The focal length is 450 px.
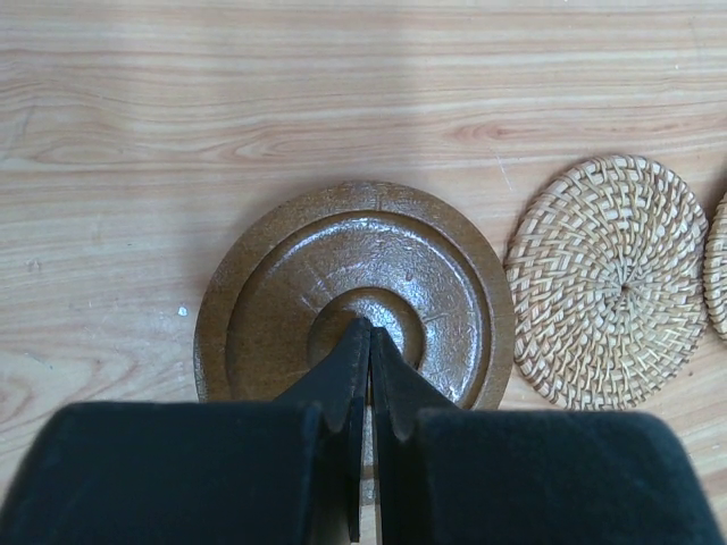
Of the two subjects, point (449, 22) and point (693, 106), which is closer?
point (449, 22)

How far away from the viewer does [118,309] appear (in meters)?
0.133

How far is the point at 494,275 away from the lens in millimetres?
155

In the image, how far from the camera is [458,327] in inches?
6.06

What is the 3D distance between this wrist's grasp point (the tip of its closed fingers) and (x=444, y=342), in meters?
0.027

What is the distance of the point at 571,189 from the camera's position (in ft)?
0.555

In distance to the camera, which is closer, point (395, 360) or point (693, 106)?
point (395, 360)

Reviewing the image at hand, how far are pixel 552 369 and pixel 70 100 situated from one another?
0.186 meters

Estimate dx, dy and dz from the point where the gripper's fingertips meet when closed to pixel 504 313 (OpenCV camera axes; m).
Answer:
(0.048, -0.005, 0.008)

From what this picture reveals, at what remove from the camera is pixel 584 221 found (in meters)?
0.172

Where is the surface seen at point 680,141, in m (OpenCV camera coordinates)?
(0.132, -0.058, 0.186)

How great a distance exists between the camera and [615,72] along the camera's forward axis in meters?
0.173

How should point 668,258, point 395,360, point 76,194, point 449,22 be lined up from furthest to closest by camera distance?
point 668,258, point 449,22, point 76,194, point 395,360

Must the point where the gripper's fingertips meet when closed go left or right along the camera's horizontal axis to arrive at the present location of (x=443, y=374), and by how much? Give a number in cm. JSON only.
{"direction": "right", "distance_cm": 2.6}

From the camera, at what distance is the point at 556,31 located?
164 millimetres

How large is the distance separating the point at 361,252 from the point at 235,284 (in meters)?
0.040

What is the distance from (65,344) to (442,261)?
4.67 inches

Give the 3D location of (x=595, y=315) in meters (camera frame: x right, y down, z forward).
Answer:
(0.090, 0.015, 0.177)

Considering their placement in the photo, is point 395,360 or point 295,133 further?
point 295,133

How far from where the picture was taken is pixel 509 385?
174mm

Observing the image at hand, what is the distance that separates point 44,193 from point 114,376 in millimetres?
57

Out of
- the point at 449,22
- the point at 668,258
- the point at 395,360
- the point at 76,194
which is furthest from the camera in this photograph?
the point at 668,258

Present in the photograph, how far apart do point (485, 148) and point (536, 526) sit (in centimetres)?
15.0

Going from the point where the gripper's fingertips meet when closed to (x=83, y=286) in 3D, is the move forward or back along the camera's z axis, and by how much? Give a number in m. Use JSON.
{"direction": "back", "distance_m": 0.020}

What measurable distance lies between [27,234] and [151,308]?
0.039 metres

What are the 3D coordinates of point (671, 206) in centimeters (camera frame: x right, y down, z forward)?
(12.5, -2.9, 18.2)

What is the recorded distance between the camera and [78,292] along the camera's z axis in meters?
0.129
